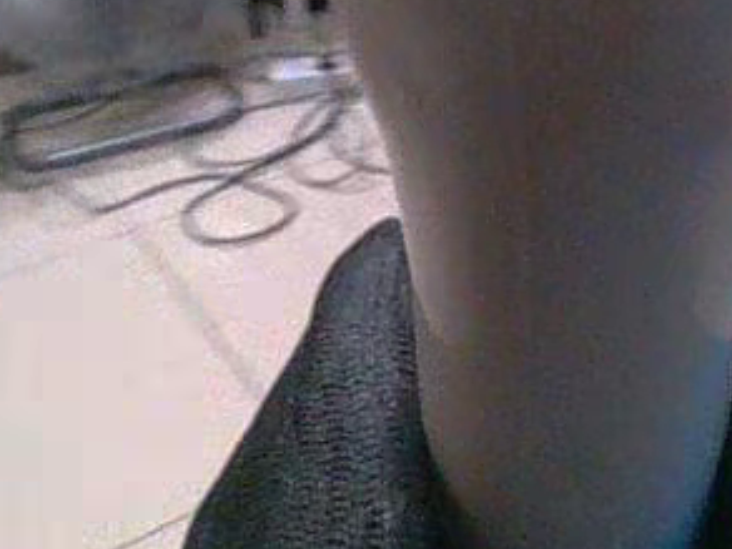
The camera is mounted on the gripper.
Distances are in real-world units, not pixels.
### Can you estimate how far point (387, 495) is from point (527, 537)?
9 millimeters

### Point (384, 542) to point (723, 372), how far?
21 millimeters

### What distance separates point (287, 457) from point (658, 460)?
22 millimeters

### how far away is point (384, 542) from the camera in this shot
58 millimeters

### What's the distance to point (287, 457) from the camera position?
64 millimeters

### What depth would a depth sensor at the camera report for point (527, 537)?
62 millimeters

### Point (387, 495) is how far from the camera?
60 millimeters

